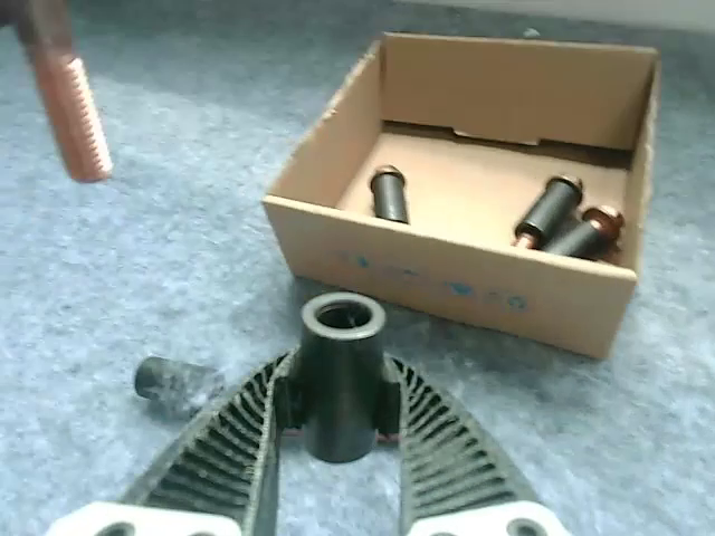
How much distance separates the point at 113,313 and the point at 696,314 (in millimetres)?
277

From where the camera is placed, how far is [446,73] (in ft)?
0.978

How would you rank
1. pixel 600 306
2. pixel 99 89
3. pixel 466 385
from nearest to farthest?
pixel 600 306 < pixel 466 385 < pixel 99 89

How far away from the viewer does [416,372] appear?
11.1cm

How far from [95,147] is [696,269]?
244 mm

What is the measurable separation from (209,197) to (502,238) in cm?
18.0

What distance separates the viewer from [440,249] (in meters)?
0.198

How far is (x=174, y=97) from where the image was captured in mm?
405

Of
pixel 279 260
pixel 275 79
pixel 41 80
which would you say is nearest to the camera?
pixel 41 80

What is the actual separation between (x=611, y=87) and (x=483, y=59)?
7.0cm

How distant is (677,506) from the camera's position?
0.170 meters

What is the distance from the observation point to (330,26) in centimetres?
45.1

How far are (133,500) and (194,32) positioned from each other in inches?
19.72

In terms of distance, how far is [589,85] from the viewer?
0.888 feet

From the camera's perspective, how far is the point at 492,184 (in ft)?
0.932

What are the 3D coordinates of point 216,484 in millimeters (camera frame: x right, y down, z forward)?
(-25, 34, 81)

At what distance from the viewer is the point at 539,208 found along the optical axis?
9.62 inches

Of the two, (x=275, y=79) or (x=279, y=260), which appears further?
(x=275, y=79)

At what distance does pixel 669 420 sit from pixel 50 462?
9.79 inches

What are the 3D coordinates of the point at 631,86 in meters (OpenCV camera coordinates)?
(0.136, -0.095, 0.263)

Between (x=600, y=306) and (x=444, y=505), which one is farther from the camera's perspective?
(x=600, y=306)

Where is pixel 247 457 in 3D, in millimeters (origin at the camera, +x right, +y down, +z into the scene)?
(-21, 33, 88)

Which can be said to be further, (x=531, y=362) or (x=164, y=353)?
(x=164, y=353)
